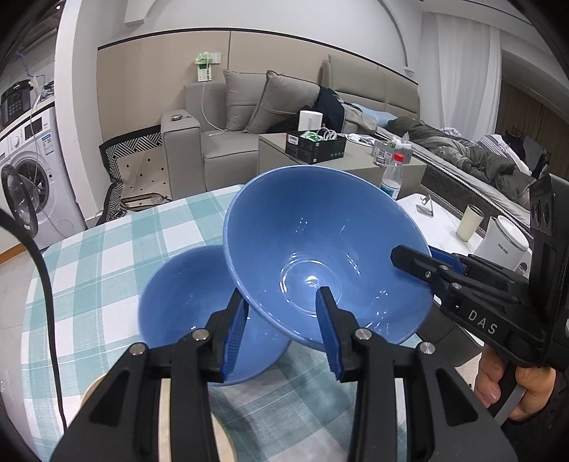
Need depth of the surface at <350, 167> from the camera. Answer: 654 mm
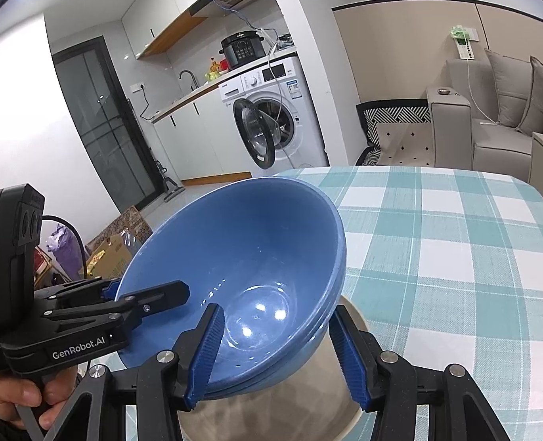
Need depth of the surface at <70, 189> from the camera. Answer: 1255 mm
